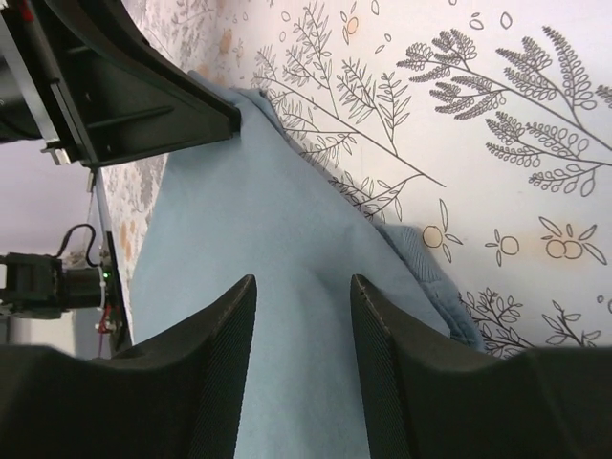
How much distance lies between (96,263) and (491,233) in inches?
25.53

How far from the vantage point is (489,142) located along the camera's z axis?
0.396 ft

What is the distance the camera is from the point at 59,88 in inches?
7.90

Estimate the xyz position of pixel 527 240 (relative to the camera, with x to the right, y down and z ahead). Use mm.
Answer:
(66, 2, 111)

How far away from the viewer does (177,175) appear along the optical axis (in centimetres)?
27.6

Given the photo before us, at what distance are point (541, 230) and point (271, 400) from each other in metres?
0.136

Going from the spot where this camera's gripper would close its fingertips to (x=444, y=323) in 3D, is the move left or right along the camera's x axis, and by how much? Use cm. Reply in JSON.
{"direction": "right", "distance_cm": 4.8}

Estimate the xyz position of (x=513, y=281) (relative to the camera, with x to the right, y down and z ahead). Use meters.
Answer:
(0.063, 0.015, 0.114)

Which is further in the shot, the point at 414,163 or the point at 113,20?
the point at 113,20

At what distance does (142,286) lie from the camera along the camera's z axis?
30.7 cm

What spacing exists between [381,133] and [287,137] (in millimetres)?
71

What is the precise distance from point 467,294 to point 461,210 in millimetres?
28

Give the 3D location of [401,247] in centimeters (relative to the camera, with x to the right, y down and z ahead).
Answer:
(3.6, 0.5, 14.4)

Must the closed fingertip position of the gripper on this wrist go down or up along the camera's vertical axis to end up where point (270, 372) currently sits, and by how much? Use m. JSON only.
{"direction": "down", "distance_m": 0.048}

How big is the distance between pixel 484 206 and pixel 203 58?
0.921 feet

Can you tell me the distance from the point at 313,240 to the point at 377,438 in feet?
0.312

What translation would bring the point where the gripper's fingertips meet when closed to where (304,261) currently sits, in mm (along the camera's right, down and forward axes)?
(1, -6, 29)

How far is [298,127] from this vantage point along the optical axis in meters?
0.204

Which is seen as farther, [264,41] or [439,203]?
[264,41]

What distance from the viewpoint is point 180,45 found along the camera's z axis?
369mm

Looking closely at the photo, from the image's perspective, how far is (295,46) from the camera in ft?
0.689

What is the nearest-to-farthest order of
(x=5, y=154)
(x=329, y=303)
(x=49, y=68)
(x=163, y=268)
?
1. (x=329, y=303)
2. (x=49, y=68)
3. (x=163, y=268)
4. (x=5, y=154)

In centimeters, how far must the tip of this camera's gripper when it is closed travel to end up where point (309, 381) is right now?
4.9

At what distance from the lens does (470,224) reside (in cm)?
12.5

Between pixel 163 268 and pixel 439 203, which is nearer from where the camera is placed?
pixel 439 203

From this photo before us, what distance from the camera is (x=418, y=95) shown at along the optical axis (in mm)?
143

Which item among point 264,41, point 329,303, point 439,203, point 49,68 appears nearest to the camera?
point 439,203
